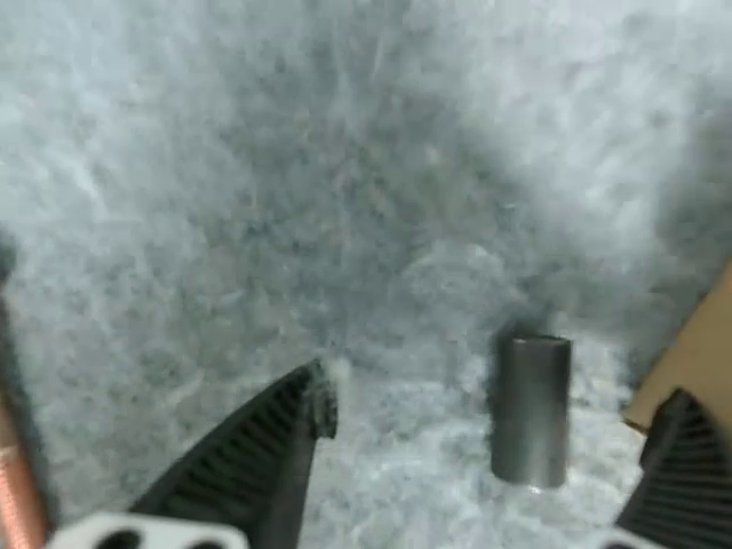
**Question:** Please tell me the depth of the spot at pixel column 458, row 53 as seen from the camera.
**Answer:** The distance from the camera to the spot at pixel column 458, row 53 is 143 mm.

**Question:** Estimate the distance between the camera and the spot at pixel column 553, row 460.
**Answer:** The spot at pixel column 553, row 460 has a depth from the camera of 132 mm.

**Question:** What's the depth to the grey sleeve located at column 532, row 405?
**Answer:** The grey sleeve located at column 532, row 405 is at a depth of 132 mm.

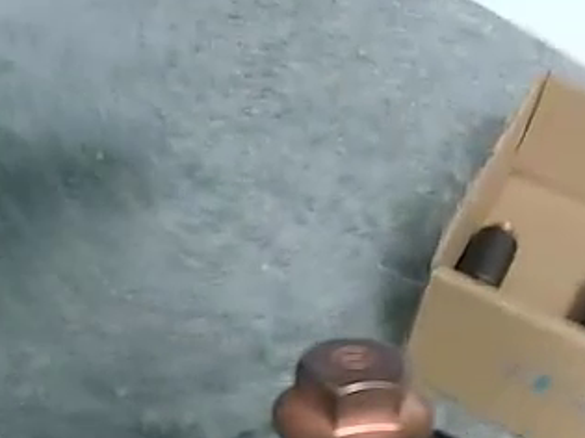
**Question:** Please tell me the depth of the spot at pixel column 322, row 223 as seen from the camera.
**Answer:** The distance from the camera to the spot at pixel column 322, row 223 is 343 mm.

**Question:** Estimate the distance between the camera and the spot at pixel column 73, row 379.
**Answer:** The spot at pixel column 73, row 379 has a depth from the camera of 266 mm.

**Question:** What's the depth to the copper bolt located at column 353, row 394?
**Answer:** The copper bolt located at column 353, row 394 is at a depth of 112 mm.

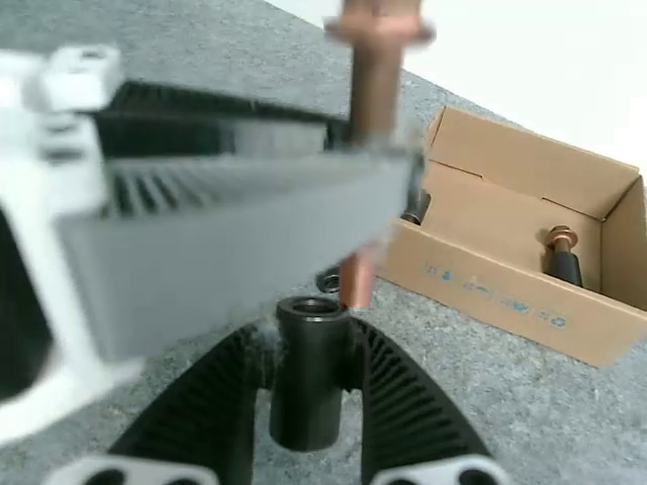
**Question:** Please tell me the depth of the black tubular sleeve located at column 310, row 375 as seen from the camera.
**Answer:** The distance from the camera to the black tubular sleeve located at column 310, row 375 is 114 mm.

**Question:** Estimate the distance between the camera and the spot at pixel column 496, row 106.
**Answer:** The spot at pixel column 496, row 106 has a depth from the camera of 476 mm.

**Question:** What's the depth to the spot at pixel column 437, row 248?
**Answer:** The spot at pixel column 437, row 248 is at a depth of 264 mm.

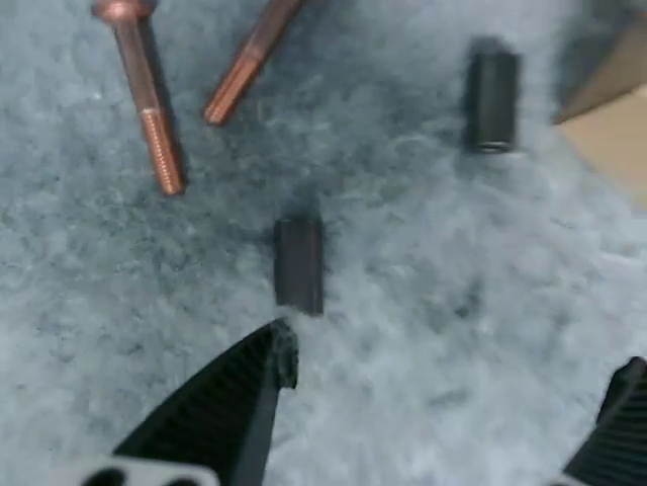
**Question:** Please tell me the depth of the box located at column 617, row 112 as seen from the camera.
**Answer:** The distance from the camera to the box located at column 617, row 112 is 152 mm.

**Question:** Estimate the distance between the camera and the spot at pixel column 388, row 60.
**Answer:** The spot at pixel column 388, row 60 has a depth from the camera of 174 mm.

**Question:** What's the depth to the spot at pixel column 588, row 168?
**Answer:** The spot at pixel column 588, row 168 is at a depth of 182 mm.

